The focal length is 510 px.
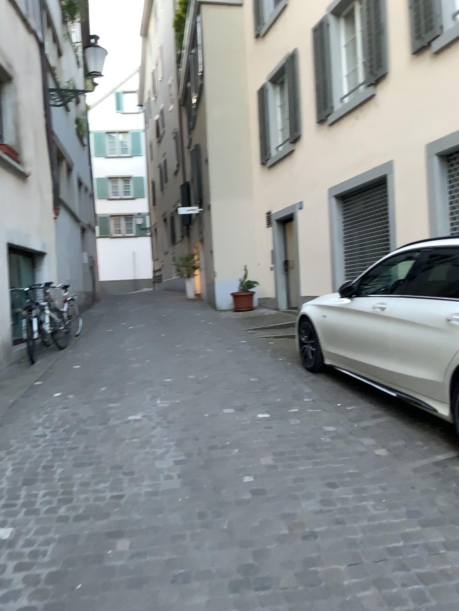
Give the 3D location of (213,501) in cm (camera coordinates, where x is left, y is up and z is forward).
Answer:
(9, -113, 282)

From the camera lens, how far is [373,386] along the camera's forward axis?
448 centimetres

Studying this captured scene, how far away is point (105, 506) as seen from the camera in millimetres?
2793

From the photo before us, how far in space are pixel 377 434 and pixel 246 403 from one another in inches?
50.9

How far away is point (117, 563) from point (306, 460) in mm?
1470

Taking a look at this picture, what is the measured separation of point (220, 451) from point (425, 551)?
5.06 ft

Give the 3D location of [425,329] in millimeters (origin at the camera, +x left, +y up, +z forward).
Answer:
(-1404, -218, 3623)

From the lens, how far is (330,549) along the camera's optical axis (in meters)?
2.36

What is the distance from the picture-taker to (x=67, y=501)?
9.37ft

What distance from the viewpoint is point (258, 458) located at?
134 inches

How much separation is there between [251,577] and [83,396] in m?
3.16

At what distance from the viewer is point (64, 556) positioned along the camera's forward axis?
234 cm

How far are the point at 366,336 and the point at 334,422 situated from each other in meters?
0.84

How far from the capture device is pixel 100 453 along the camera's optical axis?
3.51 metres

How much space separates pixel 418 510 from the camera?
267 cm

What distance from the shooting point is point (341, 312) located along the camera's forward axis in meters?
4.85

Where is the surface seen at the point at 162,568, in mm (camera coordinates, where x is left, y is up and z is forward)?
(290, -1187, 2238)
